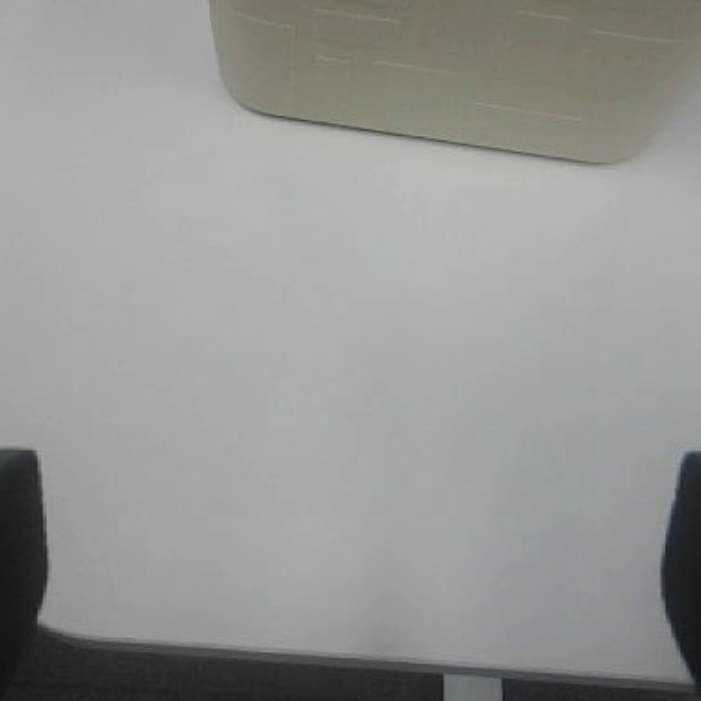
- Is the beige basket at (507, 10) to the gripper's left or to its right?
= right
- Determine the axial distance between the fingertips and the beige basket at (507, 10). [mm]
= 286
